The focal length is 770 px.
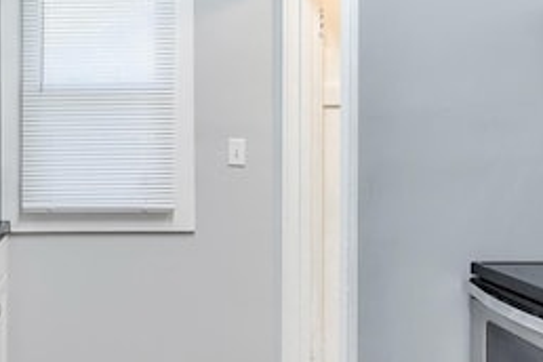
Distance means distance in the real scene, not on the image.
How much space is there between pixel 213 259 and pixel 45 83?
1054 millimetres

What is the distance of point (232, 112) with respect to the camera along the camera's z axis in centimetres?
334

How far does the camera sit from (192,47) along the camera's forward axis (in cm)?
328

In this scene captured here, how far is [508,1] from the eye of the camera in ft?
8.06

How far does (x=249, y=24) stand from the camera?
10.9ft

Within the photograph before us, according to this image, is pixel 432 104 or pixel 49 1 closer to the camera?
pixel 432 104

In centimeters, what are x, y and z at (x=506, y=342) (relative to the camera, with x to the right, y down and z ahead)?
(62, 43, 228)

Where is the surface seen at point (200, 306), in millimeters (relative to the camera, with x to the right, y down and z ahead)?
(-311, 542, 3366)

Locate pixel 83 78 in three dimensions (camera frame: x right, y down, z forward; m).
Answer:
(-0.80, -0.44, 3.21)

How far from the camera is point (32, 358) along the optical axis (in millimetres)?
3234

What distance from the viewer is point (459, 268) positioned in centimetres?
247

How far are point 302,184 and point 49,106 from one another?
1115 mm

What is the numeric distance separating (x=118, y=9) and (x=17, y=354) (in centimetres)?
156

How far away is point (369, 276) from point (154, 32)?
1.47m

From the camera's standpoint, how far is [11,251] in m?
3.21

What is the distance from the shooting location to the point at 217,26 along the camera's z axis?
3308mm

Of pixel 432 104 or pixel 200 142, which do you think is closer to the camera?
pixel 432 104

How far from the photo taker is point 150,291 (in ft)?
10.9

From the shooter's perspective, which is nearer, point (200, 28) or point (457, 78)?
point (457, 78)

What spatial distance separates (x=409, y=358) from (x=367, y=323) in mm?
166

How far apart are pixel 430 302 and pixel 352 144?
20.6 inches
